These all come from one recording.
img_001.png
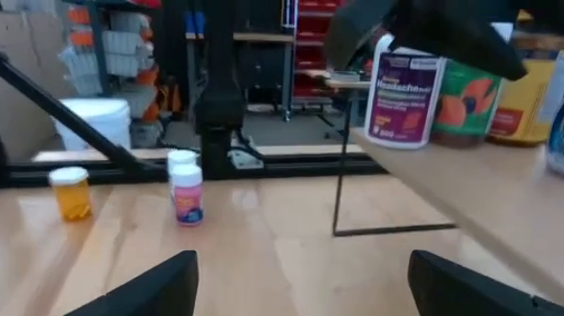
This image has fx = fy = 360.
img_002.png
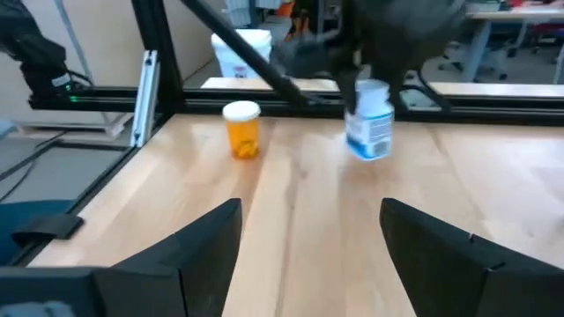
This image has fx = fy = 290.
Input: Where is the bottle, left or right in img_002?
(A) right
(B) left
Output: (A) right
